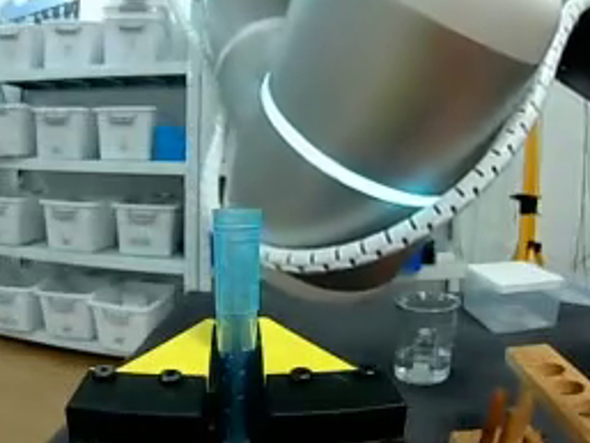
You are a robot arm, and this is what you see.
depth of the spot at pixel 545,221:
2.41m
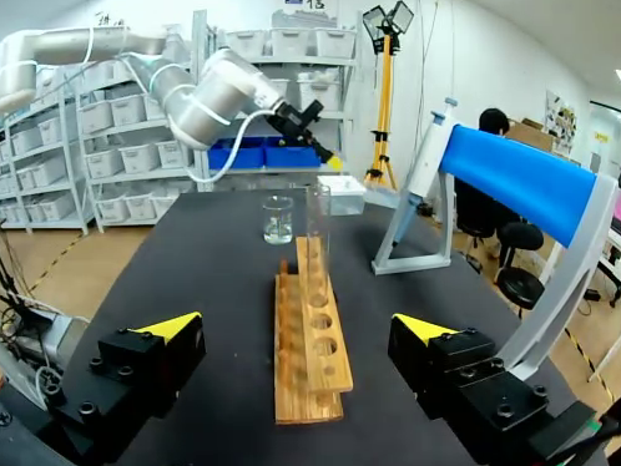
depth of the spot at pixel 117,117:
1.56m
